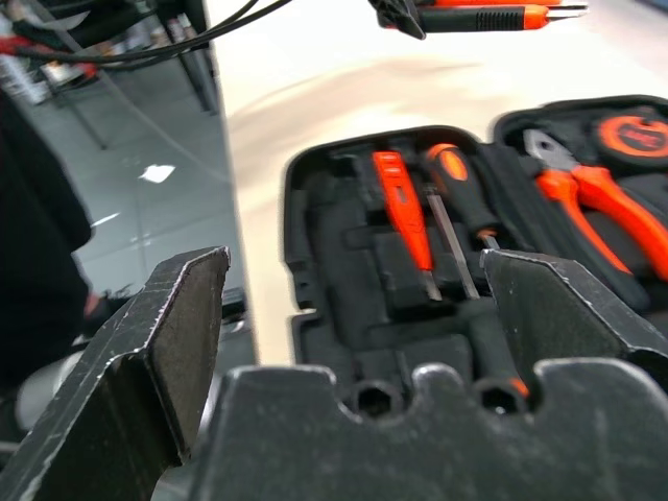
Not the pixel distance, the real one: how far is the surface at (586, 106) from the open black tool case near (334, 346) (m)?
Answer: Roughly 0.253 meters.
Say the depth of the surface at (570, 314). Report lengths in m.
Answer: Roughly 0.069 meters.
